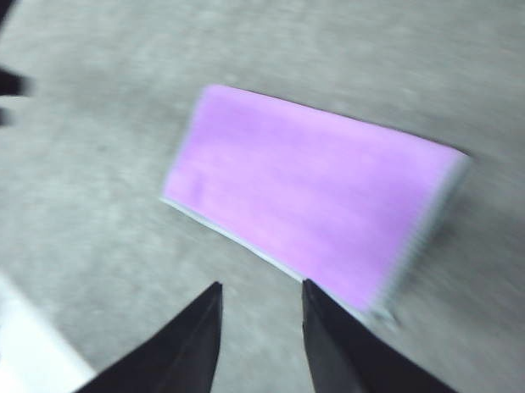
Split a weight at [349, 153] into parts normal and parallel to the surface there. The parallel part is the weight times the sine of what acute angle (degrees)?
approximately 9 deg
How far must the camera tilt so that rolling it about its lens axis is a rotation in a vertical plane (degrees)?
approximately 55 deg
